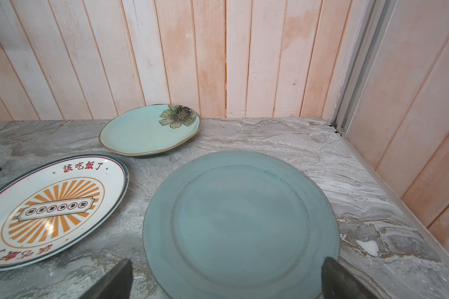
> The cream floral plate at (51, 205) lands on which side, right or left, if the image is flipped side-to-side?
right
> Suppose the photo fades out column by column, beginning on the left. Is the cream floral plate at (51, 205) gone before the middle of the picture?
yes
